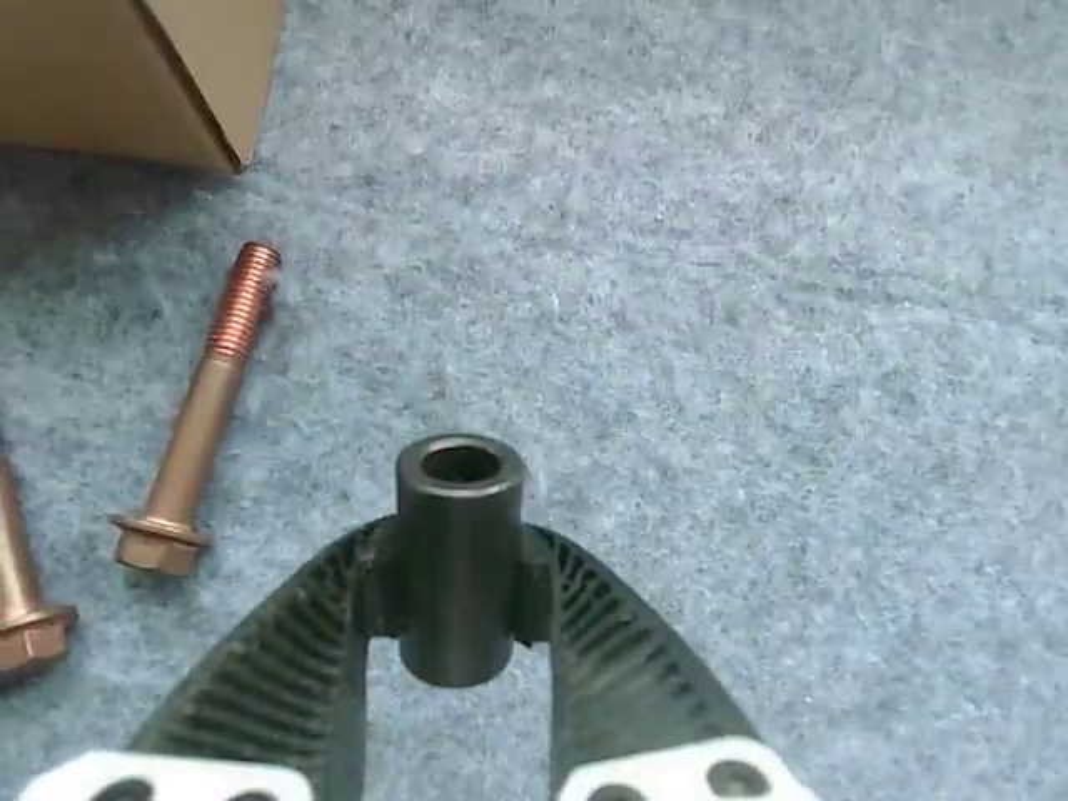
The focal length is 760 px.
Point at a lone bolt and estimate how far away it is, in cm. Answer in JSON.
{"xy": [201, 419], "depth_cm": 16.2}
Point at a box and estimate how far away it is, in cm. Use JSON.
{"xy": [151, 67], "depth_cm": 14.2}
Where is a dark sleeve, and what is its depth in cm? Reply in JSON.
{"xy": [459, 501], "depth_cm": 10.2}
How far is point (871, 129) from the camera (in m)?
0.20
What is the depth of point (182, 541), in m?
0.15
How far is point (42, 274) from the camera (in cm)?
17.6
